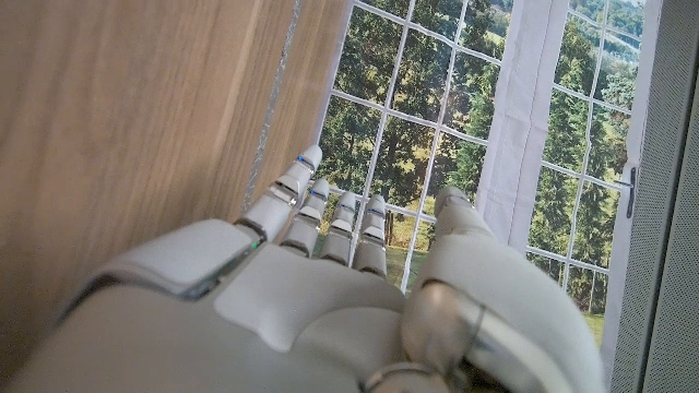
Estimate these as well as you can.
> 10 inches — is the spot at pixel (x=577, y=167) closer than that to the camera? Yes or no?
No.
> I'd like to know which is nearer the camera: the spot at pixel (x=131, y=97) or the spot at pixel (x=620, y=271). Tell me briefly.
Should be the spot at pixel (x=131, y=97).
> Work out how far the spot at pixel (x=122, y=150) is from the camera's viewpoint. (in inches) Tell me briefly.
About 4.6 inches.
